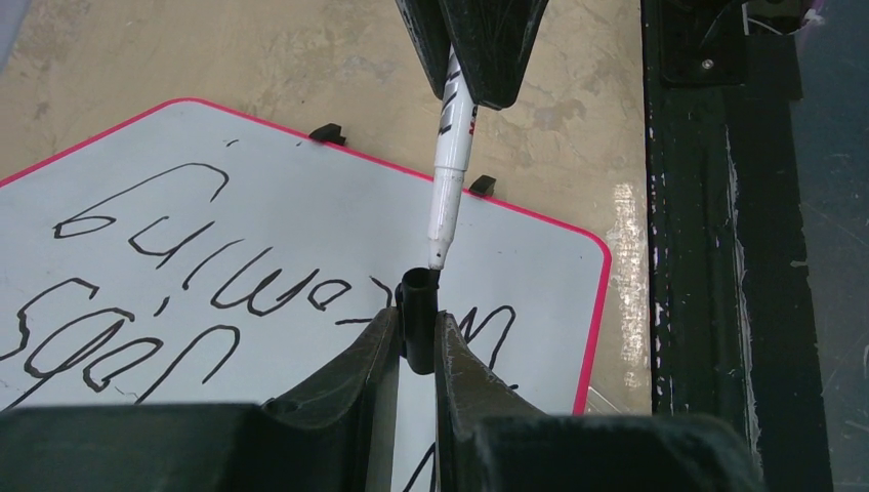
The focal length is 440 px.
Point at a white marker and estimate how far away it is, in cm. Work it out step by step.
Position in the image: (460, 108)
Endpoints: (436, 270), (463, 77)
Size in the image = sqrt((463 - 436)^2 + (270 - 77)^2) = 195 px
Real size ≈ 5.7 cm
Distance from the camera = focal length * real size / size in the image = 440 * 5.7 / 195 = 12.9 cm
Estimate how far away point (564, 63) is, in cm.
41.8
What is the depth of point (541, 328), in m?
0.27
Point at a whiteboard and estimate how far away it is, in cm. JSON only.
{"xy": [212, 240], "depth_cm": 29.5}
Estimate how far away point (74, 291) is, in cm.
25.5
